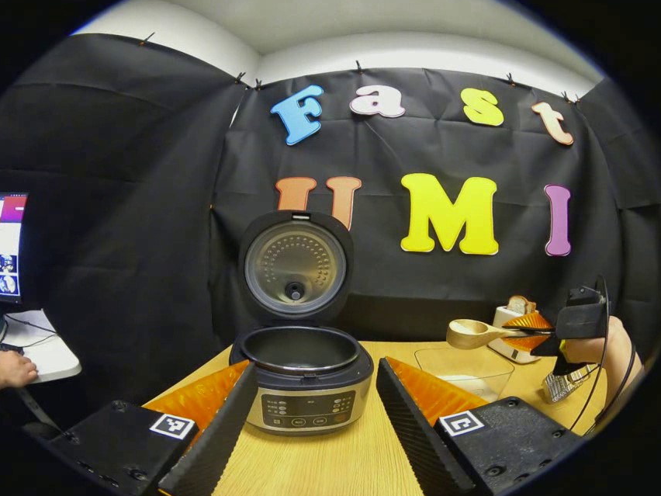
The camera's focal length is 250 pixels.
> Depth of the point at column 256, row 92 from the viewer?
1.010 m
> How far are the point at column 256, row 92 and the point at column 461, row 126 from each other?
1.005 m
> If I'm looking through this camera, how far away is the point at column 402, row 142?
0.761 m
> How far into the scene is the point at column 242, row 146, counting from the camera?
0.939 m
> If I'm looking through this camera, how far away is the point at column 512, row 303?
0.573 m
